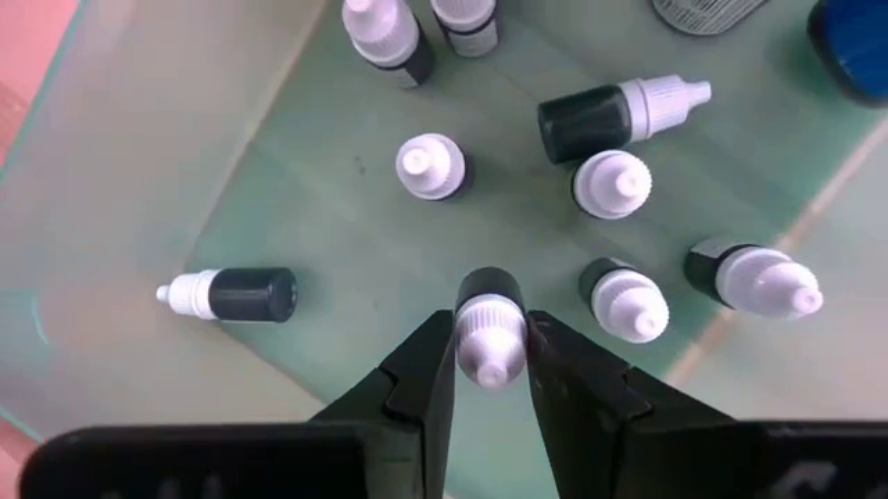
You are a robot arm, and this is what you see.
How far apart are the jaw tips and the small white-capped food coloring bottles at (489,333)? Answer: The fingertips are 11 mm from the small white-capped food coloring bottles at (489,333).
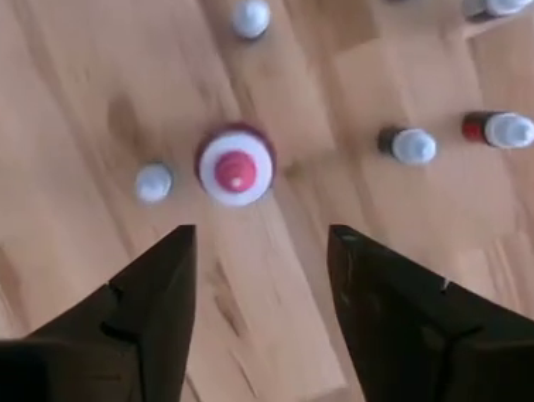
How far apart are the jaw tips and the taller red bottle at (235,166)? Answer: The fingertips are 60 mm from the taller red bottle at (235,166).
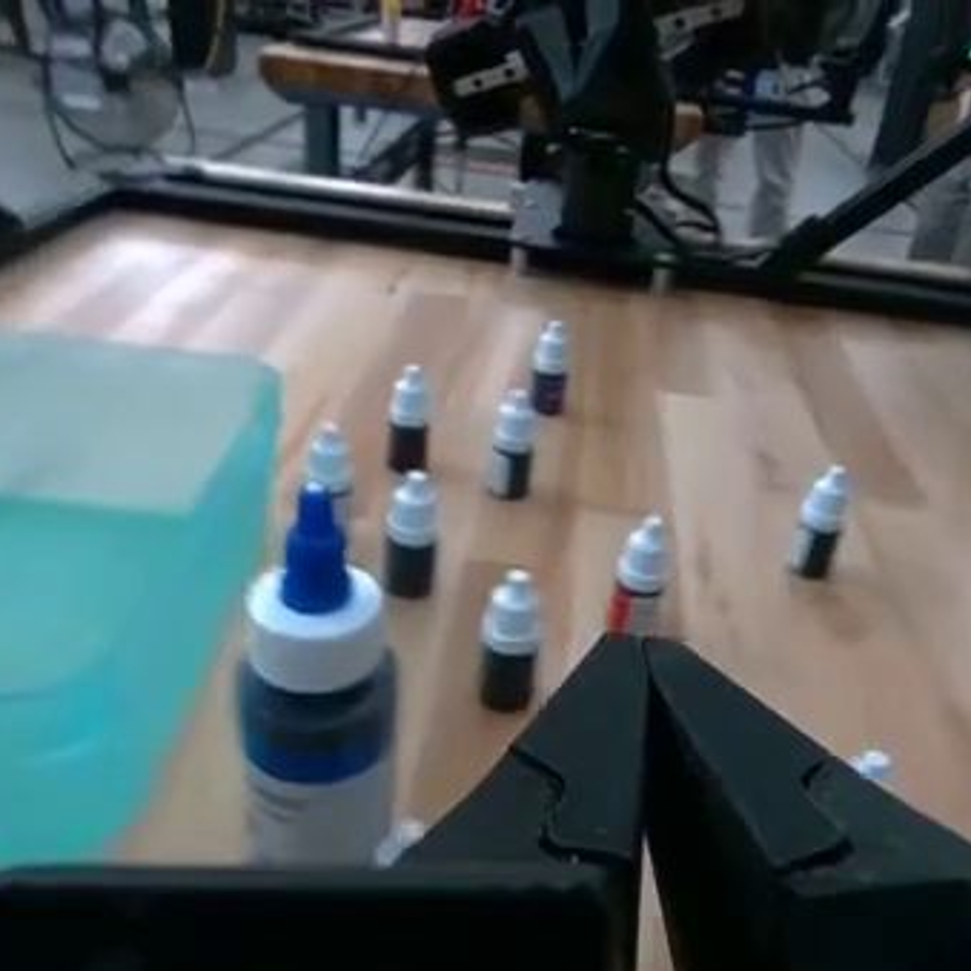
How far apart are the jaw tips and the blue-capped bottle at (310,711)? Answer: The fingertips are 98 mm from the blue-capped bottle at (310,711).
